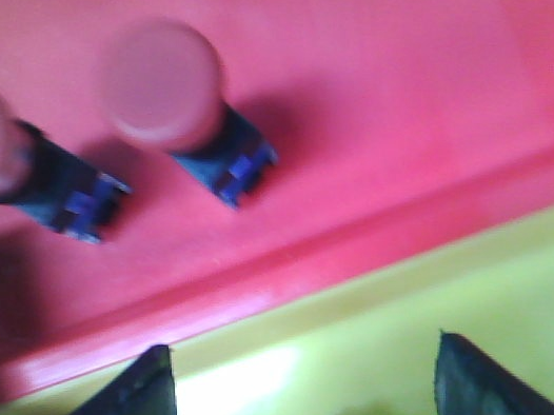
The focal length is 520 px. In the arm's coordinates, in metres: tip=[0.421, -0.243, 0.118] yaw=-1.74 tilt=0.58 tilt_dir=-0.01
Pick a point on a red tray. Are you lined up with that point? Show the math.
Red tray: pixel (426, 122)
Going straight down, the gripper lands at: (335, 364)
Error right in the picture ~ 0.041 m
Error up in the picture ~ 0.099 m
Picture right, in the arm's axes = (cos(yaw), sin(yaw)) = (cos(-1.74), sin(-1.74)) = (-0.168, -0.986)
Picture up, in the arm's axes = (-sin(yaw), cos(yaw)) = (0.986, -0.168)
Move = error right * picture right + error up * picture up = 0.041 * (-0.168, -0.986) + 0.099 * (0.986, -0.168) = (0.091, -0.057) m
Goal = tip + move = (0.421, -0.243) + (0.091, -0.057) = (0.512, -0.300) m
Distance to move = sqrt(0.091**2 + (-0.057)**2) = 0.107 m
Lined up (within 0.02 m)? 0.107 >= 0.02, so no
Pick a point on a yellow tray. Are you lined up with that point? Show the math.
Yellow tray: pixel (540, 289)
Going straight down, the gripper lands at: (335, 364)
Error right in the picture ~ 0.082 m
Error up in the picture ~ 0.029 m
Picture right, in the arm's axes = (cos(yaw), sin(yaw)) = (cos(-1.74), sin(-1.74)) = (-0.168, -0.986)
Picture up, in the arm's axes = (-sin(yaw), cos(yaw)) = (0.986, -0.168)
Move = error right * picture right + error up * picture up = 0.082 * (-0.168, -0.986) + 0.029 * (0.986, -0.168) = (0.015, -0.086) m
Goal = tip + move = (0.421, -0.243) + (0.015, -0.086) = (0.436, -0.329) m
Distance to move = sqrt(0.015**2 + (-0.086)**2) = 0.087 m
Lined up (within 0.02 m)? 0.087 >= 0.02, so no
